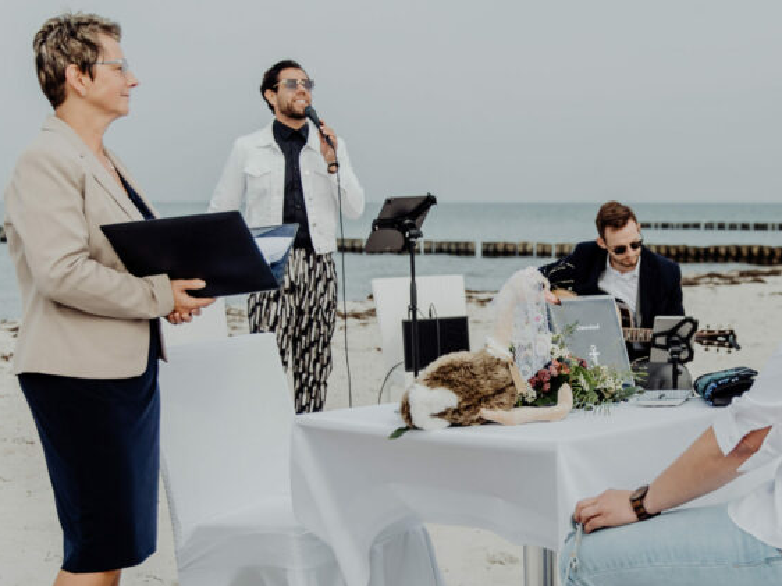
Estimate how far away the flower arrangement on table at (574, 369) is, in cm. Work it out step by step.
Opposite edges: (522, 375), (632, 375)
Real size ≈ 29.1 cm
Size in pixels = 632 - 522 = 110 px
Focal length ≈ 1100 px
Distance from the camera = focal length · real size / size in pixels = 1100 · 29.1 / 110 = 291.0 cm
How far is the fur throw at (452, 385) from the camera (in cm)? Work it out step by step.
Opposite edges: (399, 403), (519, 390)
Real size ≈ 28.4 cm
Size in pixels = √((519 - 399)² + (403 - 390)²) = 121 px
Distance from the camera = focal length · real size / size in pixels = 1100 · 28.4 / 121 = 258.2 cm
